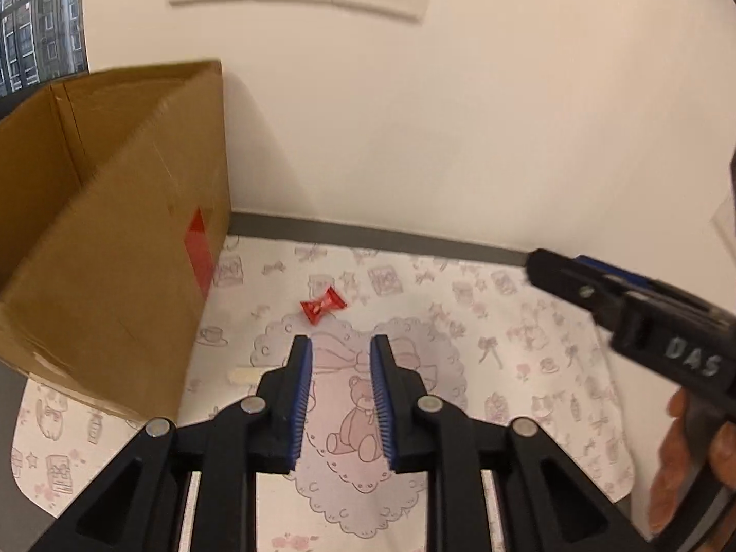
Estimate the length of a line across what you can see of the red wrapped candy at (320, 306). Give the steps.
Real size: about 4.5 cm
Endpoints: (305, 315), (340, 295)
Size in the image = sqrt((340 - 305)^2 + (315 - 295)^2) = 40 px
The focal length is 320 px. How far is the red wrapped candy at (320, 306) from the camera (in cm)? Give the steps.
Distance from the camera = focal length * real size / size in the image = 320 * 4.5 / 40 = 36.0 cm
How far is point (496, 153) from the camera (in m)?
0.347
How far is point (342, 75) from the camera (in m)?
0.285
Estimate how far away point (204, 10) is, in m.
0.218
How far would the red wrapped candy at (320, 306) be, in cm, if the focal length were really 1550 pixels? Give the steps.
Distance from the camera = focal length * real size / size in the image = 1550 * 4.5 / 40 = 174.4 cm
